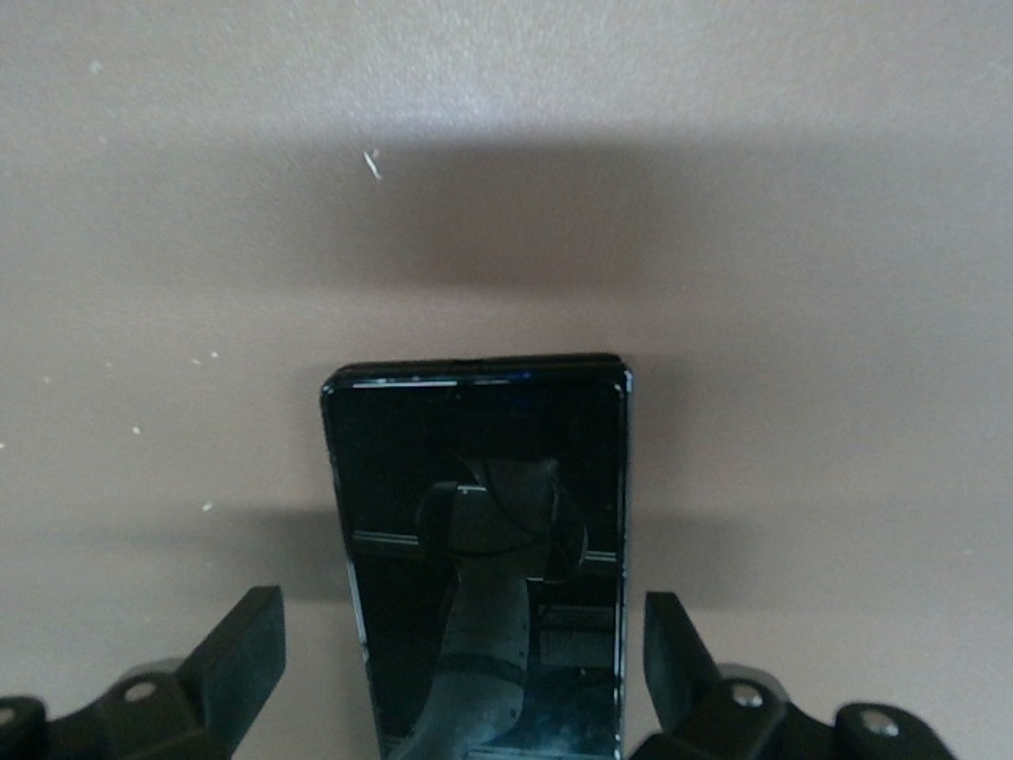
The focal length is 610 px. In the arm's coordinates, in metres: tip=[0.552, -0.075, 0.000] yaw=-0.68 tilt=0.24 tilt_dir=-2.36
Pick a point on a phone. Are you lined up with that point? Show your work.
Phone: pixel (481, 547)
Where the gripper would land: (470, 605)
Error right in the picture ≈ 0.004 m
Error up in the picture ≈ 0.022 m
Picture right, in the arm's axes = (cos(yaw), sin(yaw)) = (cos(-0.68), sin(-0.68)) = (0.778, -0.629)
Picture up, in the arm's axes = (-sin(yaw), cos(yaw)) = (0.629, 0.778)
Move = error right * picture right + error up * picture up = 0.004 * (0.778, -0.629) + 0.022 * (0.629, 0.778) = (0.017, 0.015) m
Goal = tip + move = (0.552, -0.075) + (0.017, 0.015) = (0.569, -0.060) m
Distance to move = sqrt(0.017^2 + 0.015^2) = 0.023 m
Lined up (within 0.02 m)? 0.023 >= 0.02, so no
